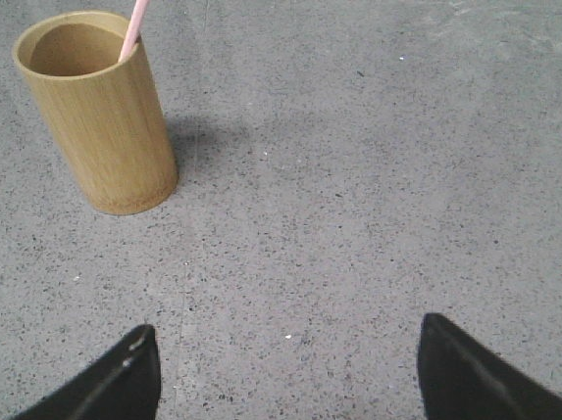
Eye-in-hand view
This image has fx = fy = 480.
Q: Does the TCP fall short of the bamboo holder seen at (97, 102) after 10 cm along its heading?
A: Yes
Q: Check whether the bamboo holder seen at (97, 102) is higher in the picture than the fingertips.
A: Yes
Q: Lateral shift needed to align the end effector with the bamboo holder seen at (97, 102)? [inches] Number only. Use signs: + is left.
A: 4.8
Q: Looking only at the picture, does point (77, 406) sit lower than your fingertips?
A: Yes
